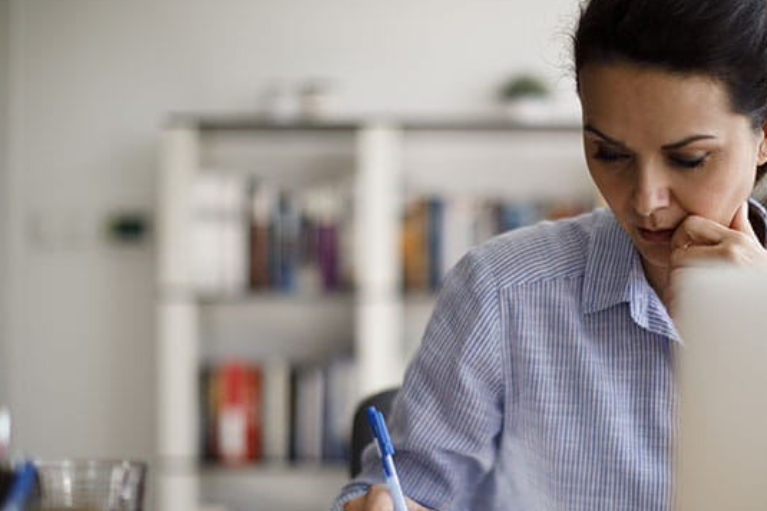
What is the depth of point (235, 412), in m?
3.650
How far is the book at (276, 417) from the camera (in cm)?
365.2
